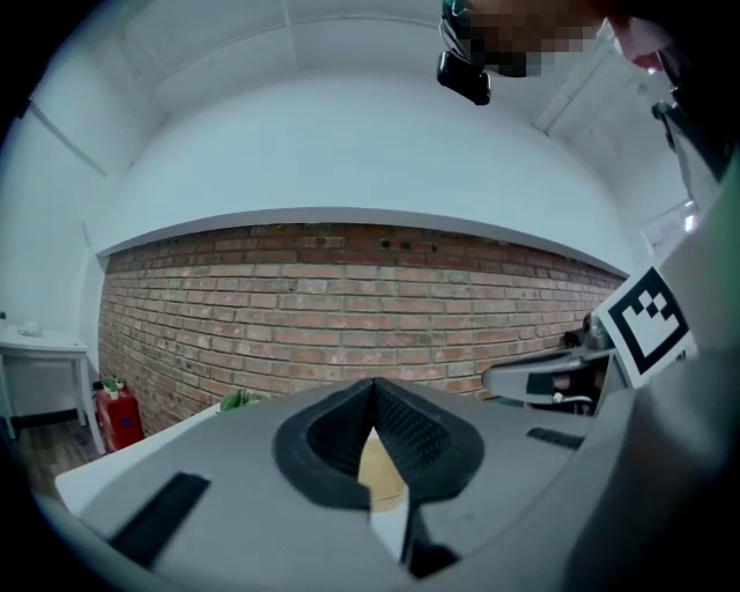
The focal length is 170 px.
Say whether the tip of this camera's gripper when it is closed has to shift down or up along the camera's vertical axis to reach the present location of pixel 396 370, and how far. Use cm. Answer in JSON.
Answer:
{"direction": "down", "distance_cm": 19.9}

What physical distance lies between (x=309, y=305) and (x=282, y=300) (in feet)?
0.335

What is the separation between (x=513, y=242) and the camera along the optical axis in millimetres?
618

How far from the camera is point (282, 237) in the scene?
0.625 metres

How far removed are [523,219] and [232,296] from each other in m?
1.198

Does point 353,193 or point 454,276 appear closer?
point 353,193

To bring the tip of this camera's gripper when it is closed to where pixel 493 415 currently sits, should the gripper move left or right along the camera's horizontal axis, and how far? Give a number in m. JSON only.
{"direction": "right", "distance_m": 0.045}

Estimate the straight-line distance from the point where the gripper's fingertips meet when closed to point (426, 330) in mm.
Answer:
511

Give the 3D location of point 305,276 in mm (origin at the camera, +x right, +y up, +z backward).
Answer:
(-230, 64, -599)

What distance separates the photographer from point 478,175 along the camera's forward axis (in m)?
0.569

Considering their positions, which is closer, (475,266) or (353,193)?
(353,193)

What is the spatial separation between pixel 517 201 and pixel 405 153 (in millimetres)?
516

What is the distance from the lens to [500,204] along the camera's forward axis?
0.547 metres

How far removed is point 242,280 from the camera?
0.585 m

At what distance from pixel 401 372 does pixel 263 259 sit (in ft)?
2.148

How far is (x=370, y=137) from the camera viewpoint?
575 millimetres

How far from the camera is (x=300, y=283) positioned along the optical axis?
593 millimetres

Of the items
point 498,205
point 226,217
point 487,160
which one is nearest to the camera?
point 226,217

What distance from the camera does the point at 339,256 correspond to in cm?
61.9

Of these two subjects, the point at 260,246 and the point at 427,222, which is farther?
the point at 260,246

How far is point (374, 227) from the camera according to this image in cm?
64.8

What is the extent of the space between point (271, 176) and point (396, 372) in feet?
2.717

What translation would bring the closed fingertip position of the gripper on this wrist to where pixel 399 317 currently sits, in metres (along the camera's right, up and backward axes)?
(0.091, -0.024, -0.475)

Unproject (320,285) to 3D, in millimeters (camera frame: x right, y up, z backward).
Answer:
(-173, 34, -595)

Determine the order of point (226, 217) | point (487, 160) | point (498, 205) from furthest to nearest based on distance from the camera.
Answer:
point (487, 160) → point (498, 205) → point (226, 217)

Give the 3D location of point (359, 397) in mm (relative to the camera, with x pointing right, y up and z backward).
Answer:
(-7, -59, -92)

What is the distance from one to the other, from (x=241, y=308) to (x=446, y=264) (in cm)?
79.9
